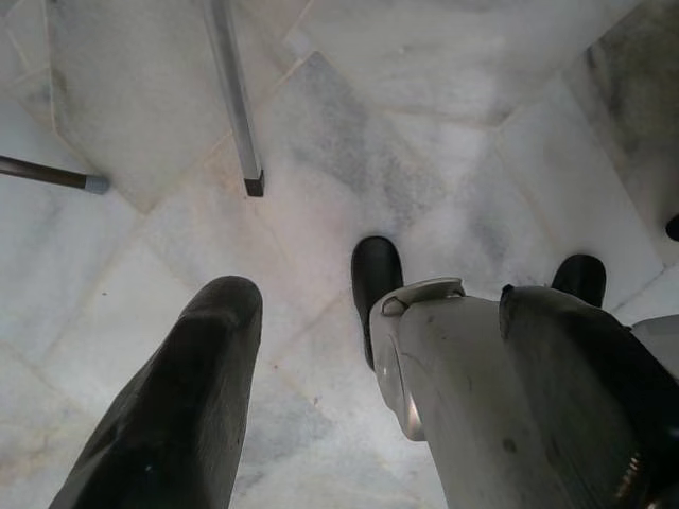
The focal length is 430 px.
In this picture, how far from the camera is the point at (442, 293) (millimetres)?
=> 286 mm
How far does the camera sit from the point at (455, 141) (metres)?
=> 0.600 m
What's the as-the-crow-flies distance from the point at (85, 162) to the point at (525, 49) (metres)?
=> 0.635 m
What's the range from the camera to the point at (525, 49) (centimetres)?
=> 58.6 cm
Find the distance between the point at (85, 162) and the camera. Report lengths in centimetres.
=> 60.6 cm
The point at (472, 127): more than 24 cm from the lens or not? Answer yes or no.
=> yes
